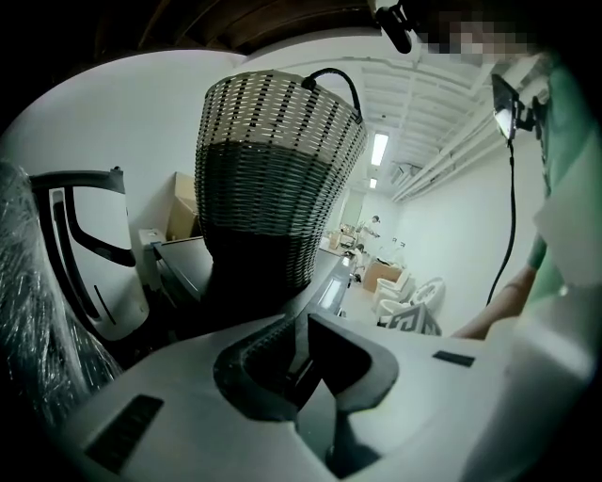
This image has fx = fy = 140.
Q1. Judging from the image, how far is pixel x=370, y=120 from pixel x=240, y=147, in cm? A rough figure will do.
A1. ~237 cm.

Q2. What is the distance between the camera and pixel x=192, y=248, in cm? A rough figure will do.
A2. ~41 cm.

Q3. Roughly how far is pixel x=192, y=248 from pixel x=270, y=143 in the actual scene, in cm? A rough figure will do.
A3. ~42 cm.

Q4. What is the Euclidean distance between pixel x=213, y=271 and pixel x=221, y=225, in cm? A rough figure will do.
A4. ~16 cm.

